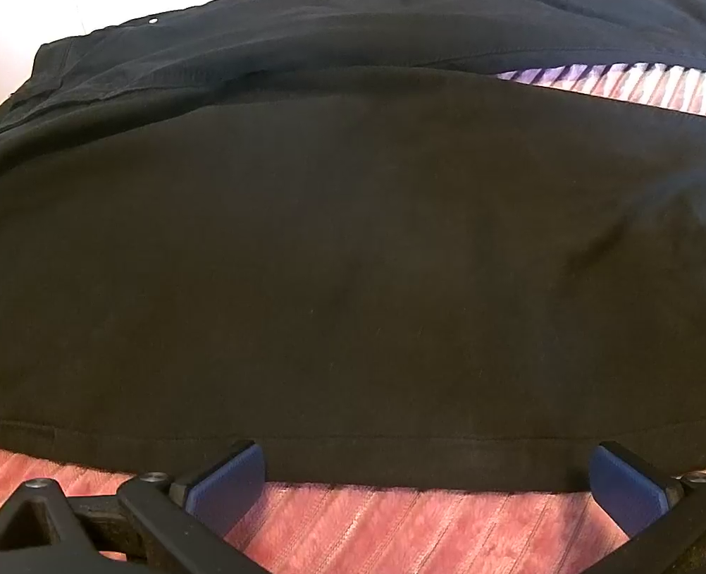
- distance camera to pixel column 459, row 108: 26.8 cm
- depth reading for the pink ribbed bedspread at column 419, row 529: 14.5 cm
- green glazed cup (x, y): green glazed cup not found
